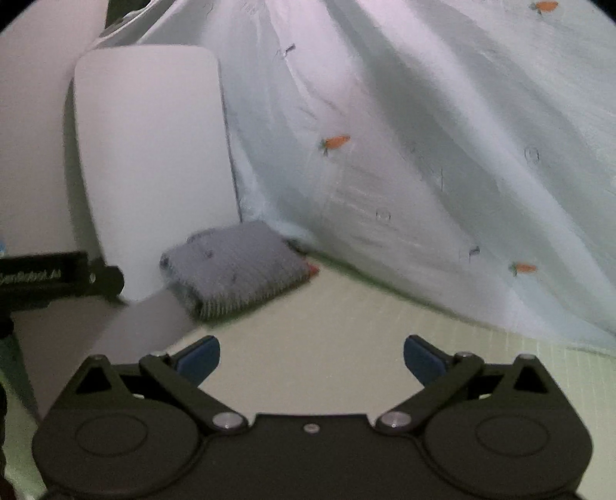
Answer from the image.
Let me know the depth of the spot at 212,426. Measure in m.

Roughly 0.052 m.

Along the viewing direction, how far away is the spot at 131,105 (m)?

I'd estimate 0.458 m.

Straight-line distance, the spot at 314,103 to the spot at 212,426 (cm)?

Looks like 58.6 cm.

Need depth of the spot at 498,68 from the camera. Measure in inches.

The camera is 12.7 in from the spot at 498,68.

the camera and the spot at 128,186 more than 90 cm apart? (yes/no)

no

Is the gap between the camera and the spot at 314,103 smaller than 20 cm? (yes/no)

no

